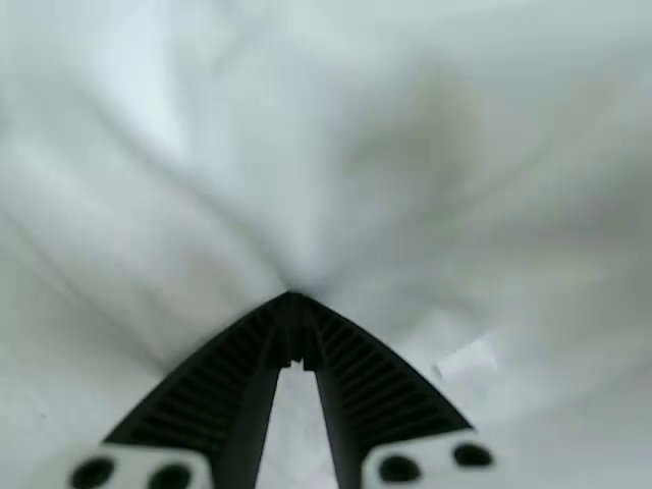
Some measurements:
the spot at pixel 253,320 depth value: 11.8 cm
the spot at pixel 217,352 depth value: 10.4 cm
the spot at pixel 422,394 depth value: 9.2 cm
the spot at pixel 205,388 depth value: 9.4 cm
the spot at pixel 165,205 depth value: 12.4 cm
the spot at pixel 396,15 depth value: 10.7 cm
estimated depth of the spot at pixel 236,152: 11.9 cm
